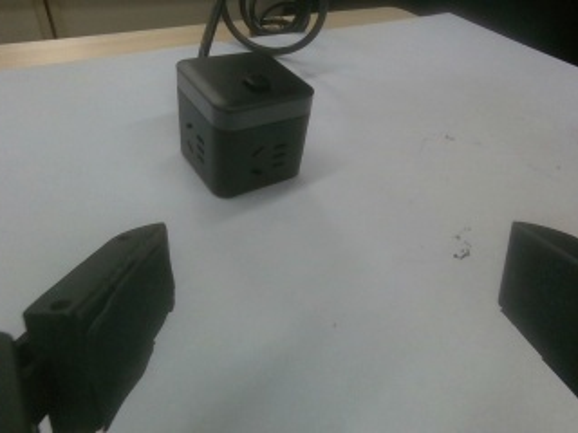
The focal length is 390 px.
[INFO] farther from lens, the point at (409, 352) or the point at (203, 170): The point at (203, 170)
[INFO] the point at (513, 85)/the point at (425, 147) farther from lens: The point at (513, 85)
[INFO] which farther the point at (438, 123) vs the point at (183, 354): The point at (438, 123)
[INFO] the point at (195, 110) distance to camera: 0.206 meters
